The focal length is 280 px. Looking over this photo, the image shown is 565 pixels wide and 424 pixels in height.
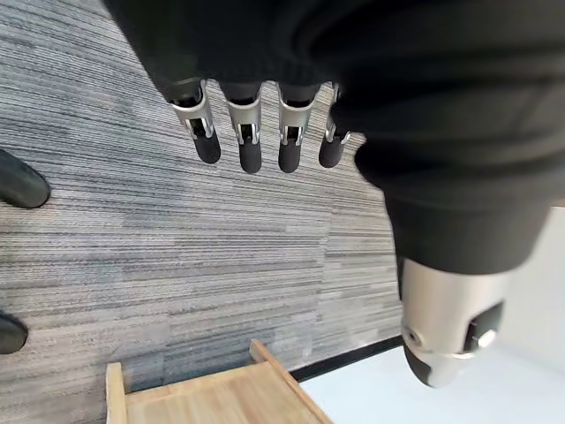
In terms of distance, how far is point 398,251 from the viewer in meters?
0.077

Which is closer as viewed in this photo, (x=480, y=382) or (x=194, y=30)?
(x=194, y=30)

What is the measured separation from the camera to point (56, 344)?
0.517m

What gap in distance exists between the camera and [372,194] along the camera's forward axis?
2.931 feet

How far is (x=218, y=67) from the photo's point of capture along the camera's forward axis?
0.073 metres

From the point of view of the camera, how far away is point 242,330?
28.00 inches

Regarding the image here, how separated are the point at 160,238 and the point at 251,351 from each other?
0.377 meters

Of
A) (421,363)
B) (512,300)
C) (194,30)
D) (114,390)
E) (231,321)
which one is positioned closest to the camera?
(194,30)

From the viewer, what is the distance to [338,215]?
0.833m

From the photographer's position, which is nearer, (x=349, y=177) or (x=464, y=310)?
(x=464, y=310)

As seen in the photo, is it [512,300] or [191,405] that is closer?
[191,405]

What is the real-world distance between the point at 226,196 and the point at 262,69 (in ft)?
1.953

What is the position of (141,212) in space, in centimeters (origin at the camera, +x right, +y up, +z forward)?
(-29.9, 3.1, 56.3)

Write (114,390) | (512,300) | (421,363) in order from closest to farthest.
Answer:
(421,363), (114,390), (512,300)

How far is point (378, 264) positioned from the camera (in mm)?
946

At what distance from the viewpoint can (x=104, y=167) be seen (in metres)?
0.523

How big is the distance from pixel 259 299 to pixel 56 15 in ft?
2.252

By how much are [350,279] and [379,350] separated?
27.2cm

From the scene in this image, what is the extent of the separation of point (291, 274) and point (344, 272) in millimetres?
198

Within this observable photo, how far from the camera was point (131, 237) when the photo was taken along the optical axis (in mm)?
560

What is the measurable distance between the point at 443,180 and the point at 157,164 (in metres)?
0.606

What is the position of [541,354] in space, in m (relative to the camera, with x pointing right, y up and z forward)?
(0.794, -0.398, 0.862)

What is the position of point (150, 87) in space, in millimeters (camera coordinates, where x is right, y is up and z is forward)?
(-270, 276, 543)
